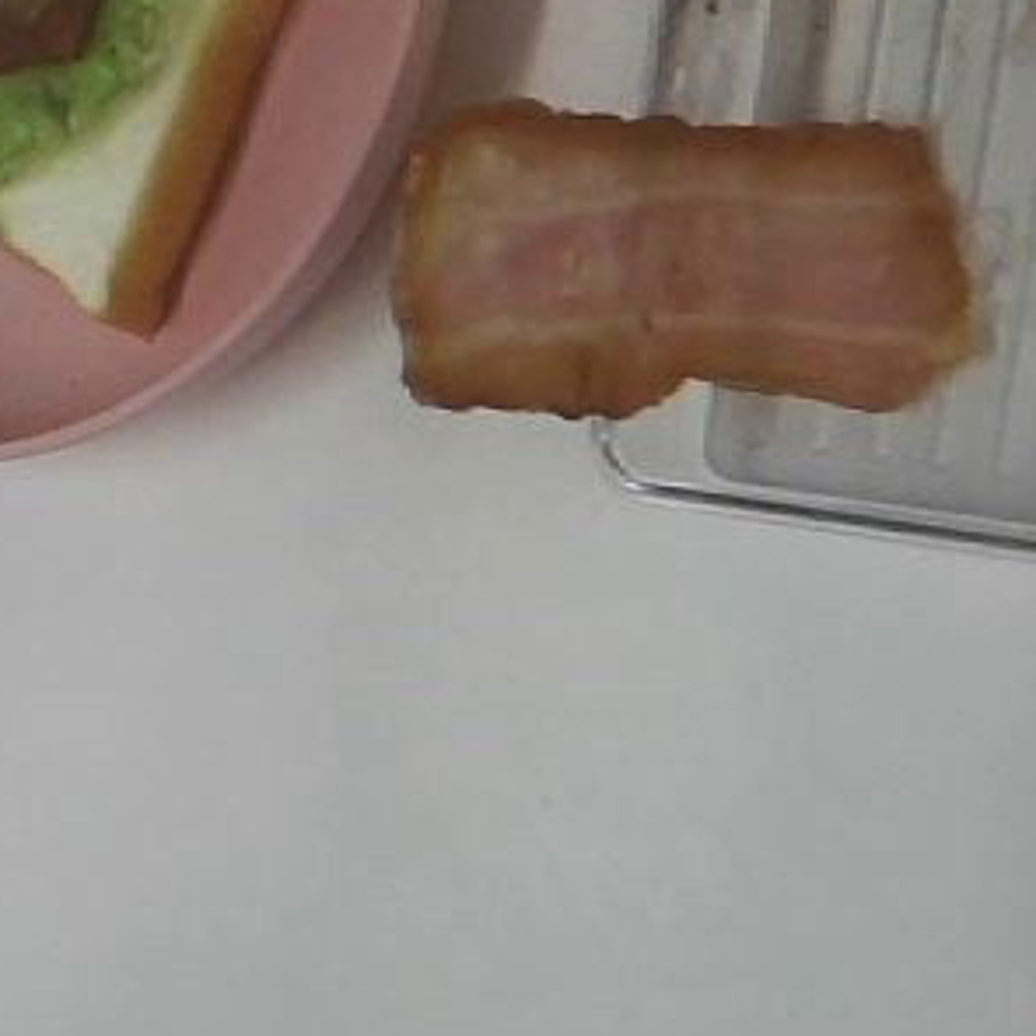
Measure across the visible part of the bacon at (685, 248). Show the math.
Real size ≈ 4.2 cm
Edge pixels: (678, 383), (693, 127)
Apparent size = √((693 - 678)² + (383 - 127)²) = 256 px
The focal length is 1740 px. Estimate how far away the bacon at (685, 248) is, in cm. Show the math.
Distance from the camera = focal length × real size / apparent size = 1740 × 4.2 / 256 = 28.5 cm
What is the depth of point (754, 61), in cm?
32.4
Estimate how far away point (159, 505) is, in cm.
36.2
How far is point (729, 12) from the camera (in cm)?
32.6
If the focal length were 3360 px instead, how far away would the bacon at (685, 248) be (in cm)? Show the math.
Distance from the camera = focal length × real size / apparent size = 3360 × 4.2 / 256 = 55.1 cm
